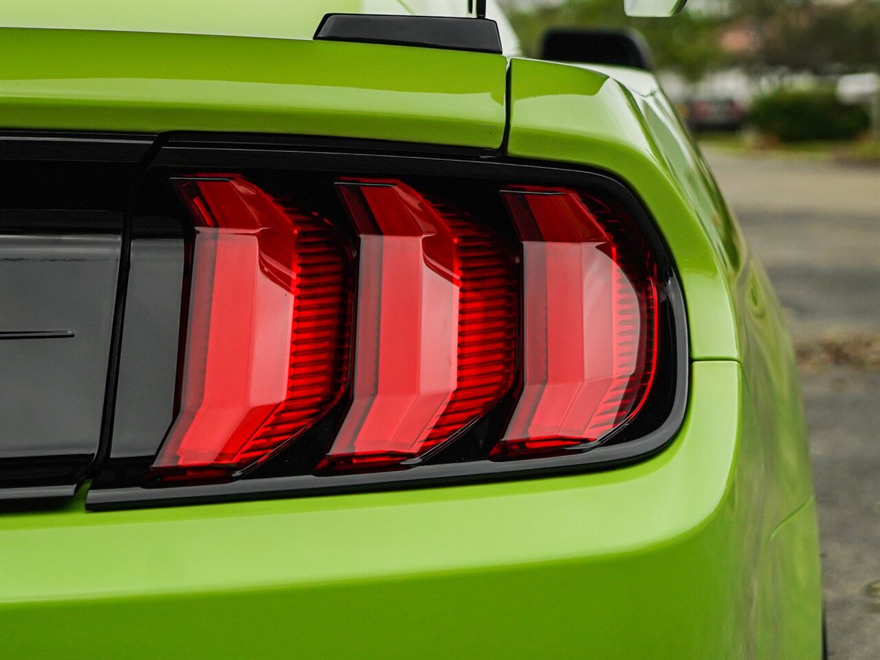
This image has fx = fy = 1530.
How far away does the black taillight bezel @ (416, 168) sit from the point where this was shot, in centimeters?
117 cm

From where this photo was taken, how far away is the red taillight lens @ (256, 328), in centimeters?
119 cm

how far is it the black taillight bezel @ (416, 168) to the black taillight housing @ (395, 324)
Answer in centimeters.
12 cm

